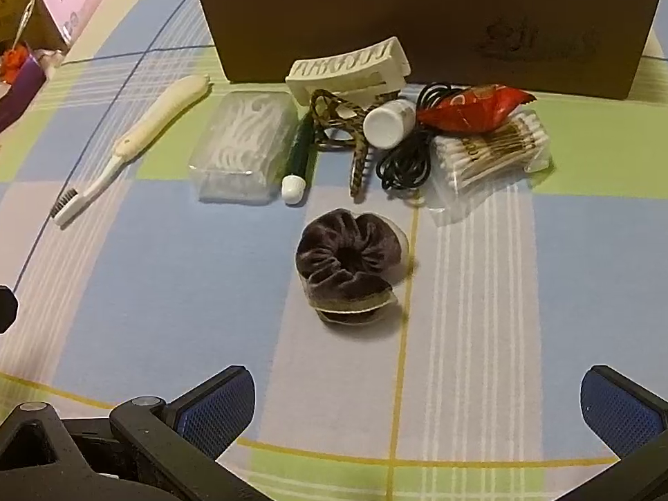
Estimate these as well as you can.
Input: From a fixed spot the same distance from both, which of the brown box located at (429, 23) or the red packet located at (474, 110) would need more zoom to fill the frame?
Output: the red packet
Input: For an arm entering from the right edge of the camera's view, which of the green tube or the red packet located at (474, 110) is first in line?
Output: the red packet
